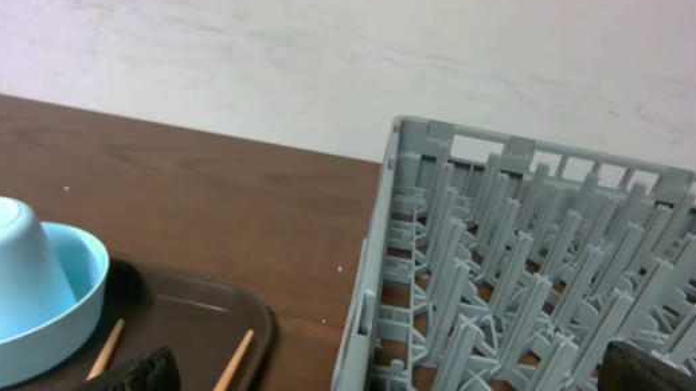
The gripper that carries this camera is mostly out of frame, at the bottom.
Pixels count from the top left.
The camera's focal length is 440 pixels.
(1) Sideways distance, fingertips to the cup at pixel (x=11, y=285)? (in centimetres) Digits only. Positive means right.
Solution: -20.0
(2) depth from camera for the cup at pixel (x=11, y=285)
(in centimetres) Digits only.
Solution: 23.4
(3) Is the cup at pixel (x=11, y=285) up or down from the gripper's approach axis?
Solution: down
